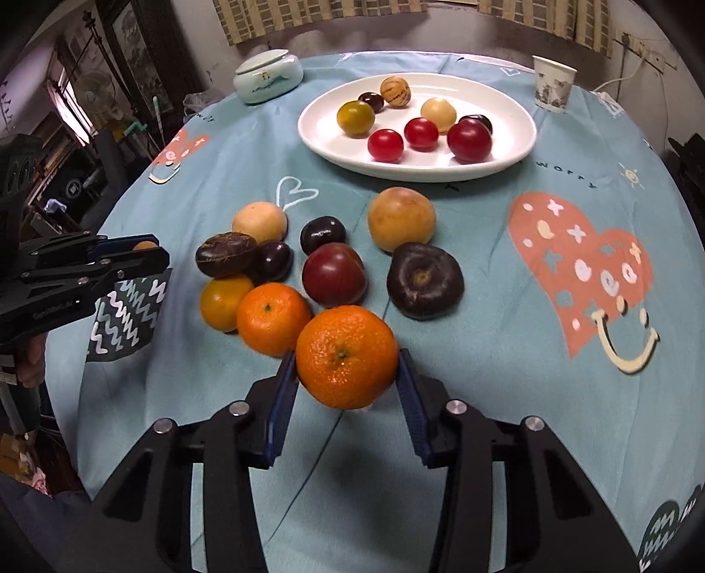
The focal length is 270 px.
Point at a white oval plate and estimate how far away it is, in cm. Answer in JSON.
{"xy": [515, 128], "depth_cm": 21.2}
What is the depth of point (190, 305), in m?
0.197
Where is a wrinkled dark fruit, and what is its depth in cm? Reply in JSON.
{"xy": [424, 279], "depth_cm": 14.9}
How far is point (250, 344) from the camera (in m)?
0.149
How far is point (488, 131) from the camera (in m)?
0.179
